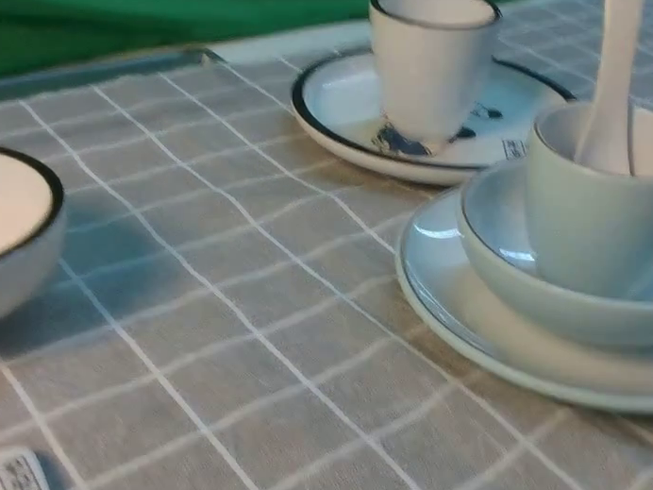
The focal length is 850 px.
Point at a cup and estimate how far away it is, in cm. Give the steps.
Position in the image: (434, 25)
Edge pixels: (375, 54), (484, 77)
Size in pixels = √((484 − 375)² + (77 − 54)²) = 111 px
Physical size ≈ 6.6 cm
Distance from the camera = focal length × physical size ÷ size in pixels = 850 × 6.6 ÷ 111 = 50.5 cm
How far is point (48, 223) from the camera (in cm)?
33.7
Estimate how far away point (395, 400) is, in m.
0.349
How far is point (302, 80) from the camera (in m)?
0.552
